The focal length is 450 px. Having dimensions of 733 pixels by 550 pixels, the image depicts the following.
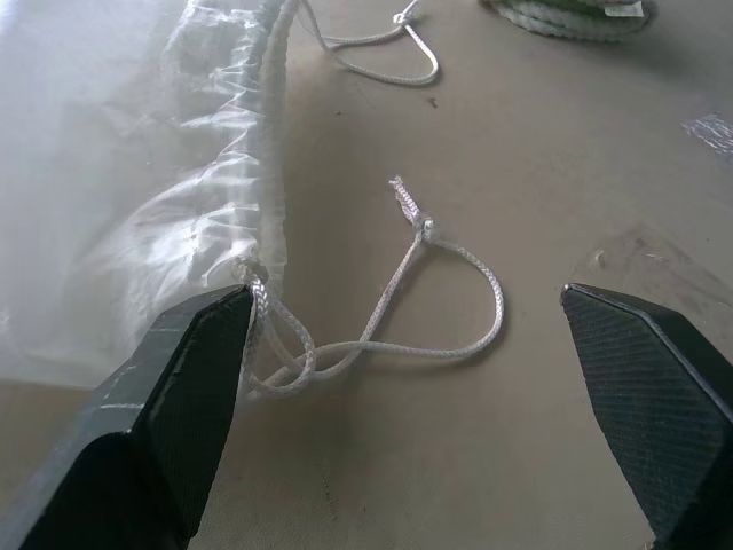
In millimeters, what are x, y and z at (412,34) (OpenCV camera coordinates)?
(25, -132, 245)

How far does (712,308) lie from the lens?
0.170 m

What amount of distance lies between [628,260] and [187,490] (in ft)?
0.568

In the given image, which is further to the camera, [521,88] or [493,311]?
[521,88]

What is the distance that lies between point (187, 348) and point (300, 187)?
100mm

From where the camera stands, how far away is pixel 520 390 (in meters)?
0.134

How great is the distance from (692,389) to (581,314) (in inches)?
1.38

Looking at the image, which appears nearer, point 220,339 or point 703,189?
point 220,339

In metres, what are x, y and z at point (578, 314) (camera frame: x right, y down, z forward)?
(0.045, 0.008, 0.097)

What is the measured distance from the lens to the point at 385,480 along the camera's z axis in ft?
0.362

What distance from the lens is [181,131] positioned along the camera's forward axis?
0.128m

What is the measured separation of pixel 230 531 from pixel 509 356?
3.54 inches

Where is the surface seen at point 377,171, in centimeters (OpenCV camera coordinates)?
(0.4, -4.1, 17.4)

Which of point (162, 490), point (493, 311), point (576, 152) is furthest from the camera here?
point (576, 152)

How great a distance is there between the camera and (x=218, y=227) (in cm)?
11.3

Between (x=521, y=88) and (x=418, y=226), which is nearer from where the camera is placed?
(x=418, y=226)

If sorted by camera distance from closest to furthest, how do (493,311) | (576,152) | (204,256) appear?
(204,256) → (493,311) → (576,152)

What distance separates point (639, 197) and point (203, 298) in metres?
0.196

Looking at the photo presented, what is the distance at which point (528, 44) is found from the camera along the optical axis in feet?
0.893

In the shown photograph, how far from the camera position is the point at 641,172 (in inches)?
8.43

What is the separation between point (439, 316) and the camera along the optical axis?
142mm

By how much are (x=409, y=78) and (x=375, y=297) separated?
13.1 cm

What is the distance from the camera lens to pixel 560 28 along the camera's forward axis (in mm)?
284
